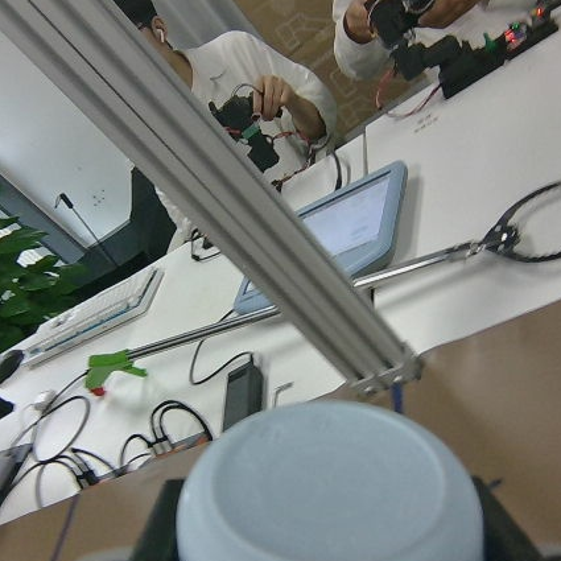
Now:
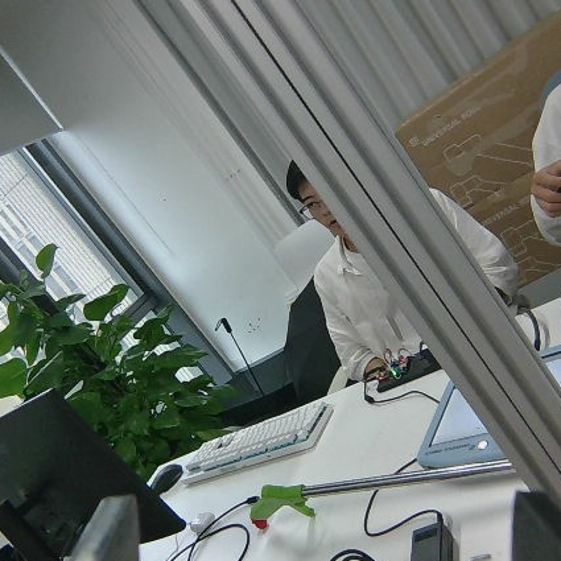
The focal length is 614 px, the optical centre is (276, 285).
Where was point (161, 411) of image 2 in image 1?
[9, 298]
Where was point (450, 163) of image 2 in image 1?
[274, 1]
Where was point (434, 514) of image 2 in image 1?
[248, 354]
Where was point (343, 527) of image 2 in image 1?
[172, 380]
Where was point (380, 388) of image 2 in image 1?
[206, 245]
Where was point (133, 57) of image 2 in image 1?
out of view
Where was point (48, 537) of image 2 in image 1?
out of view
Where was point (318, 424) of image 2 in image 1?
[149, 288]
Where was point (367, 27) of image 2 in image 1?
out of view
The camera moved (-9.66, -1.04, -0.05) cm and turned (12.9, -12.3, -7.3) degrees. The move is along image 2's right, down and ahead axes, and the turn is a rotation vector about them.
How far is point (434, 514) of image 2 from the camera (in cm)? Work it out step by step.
In image 1: (248, 354)
Lens distortion: small
Corrected for the turn = (248, 354) rotated by (-12.9, 12.3, 7.3) degrees = (365, 506)
Disparity in x = 365 − 434 = -69 px
Pixels from centre = 365 − 276 = 89 px
Depth = (focal length × move right − pixels from centre × move ahead) / disparity = (614 × (-9.66) − 89 × (-0.05)) / (-69) = (-5931.24 − (-4.45)) / (-69) = -5926.79 / (-69) = 85.9 cm
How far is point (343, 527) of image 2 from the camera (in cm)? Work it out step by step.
In image 1: (172, 380)
Lens distortion: small
Corrected for the turn = (172, 380) rotated by (-12.9, 12.3, 7.3) degrees = (282, 520)
Disparity in x = 282 − 343 = -61 px
Pixels from centre = 282 − 276 = 6 px
Depth = (focal length × move right − pixels from centre × move ahead) / disparity = (614 × (-9.66) − 6 × (-0.05)) / (-61) = (-5931.24 − (-0.3)) / (-61) = -5930.94 / (-61) = 97.2 cm
